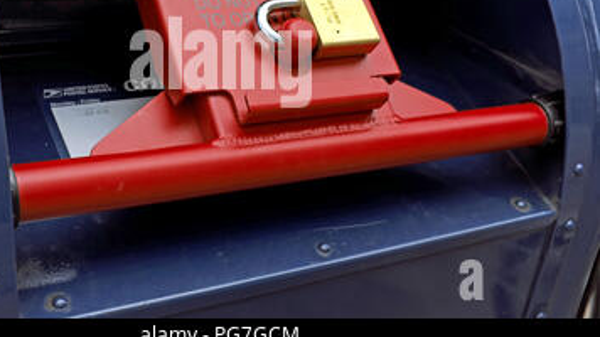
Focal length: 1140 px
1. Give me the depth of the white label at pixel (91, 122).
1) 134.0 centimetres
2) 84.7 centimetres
2
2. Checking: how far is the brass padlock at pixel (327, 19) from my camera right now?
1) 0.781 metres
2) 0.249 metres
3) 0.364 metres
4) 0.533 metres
1
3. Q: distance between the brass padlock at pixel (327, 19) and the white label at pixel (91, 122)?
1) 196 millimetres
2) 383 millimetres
1
